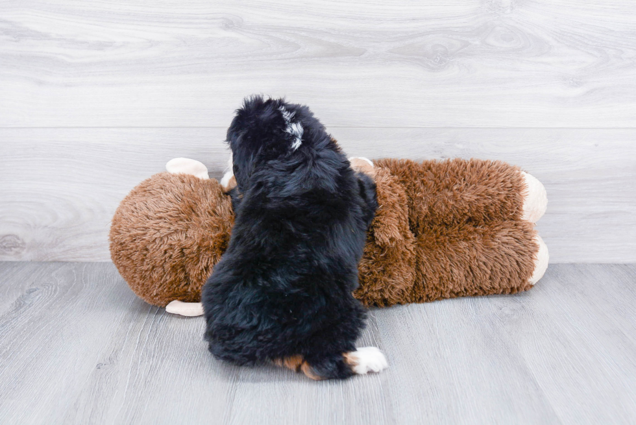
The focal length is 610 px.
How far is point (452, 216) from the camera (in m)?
0.767
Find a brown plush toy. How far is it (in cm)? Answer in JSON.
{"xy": [398, 249], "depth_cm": 73.7}
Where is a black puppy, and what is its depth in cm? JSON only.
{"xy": [291, 248], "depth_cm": 63.3}
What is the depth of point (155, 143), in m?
0.836
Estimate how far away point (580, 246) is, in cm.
88.0
